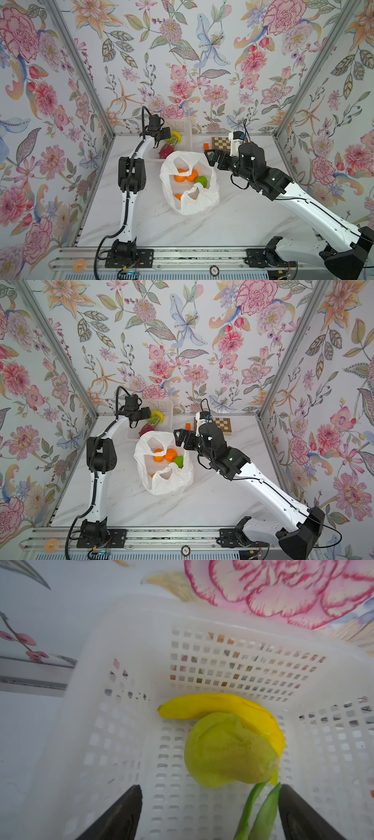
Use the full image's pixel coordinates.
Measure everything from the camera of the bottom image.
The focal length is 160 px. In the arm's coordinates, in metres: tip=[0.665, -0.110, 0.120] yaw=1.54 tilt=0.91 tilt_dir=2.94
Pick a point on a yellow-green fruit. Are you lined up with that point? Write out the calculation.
Yellow-green fruit: at (227, 752)
Where the gripper would land if lowered straight down: (189, 789)
Gap right in the image: about 0.023 m
Gap up in the image: about 0.028 m
Image right, in the arm's axes = (cos(yaw), sin(yaw)) = (cos(1.54), sin(1.54)) = (0.031, 1.000)
Image up, in the arm's axes = (-sin(yaw), cos(yaw)) = (-1.000, 0.031)
Move = gap right * image right + gap up * image up = 0.023 * (0.031, 1.000) + 0.028 * (-1.000, 0.031) = (-0.027, 0.024) m
Target = tip + move = (0.665, -0.110) + (-0.027, 0.024) = (0.638, -0.086) m
Length of the move = sqrt((-0.027)^2 + 0.024^2) = 0.036 m
Lined up (within 0.02 m)? 0.036 >= 0.02, so no
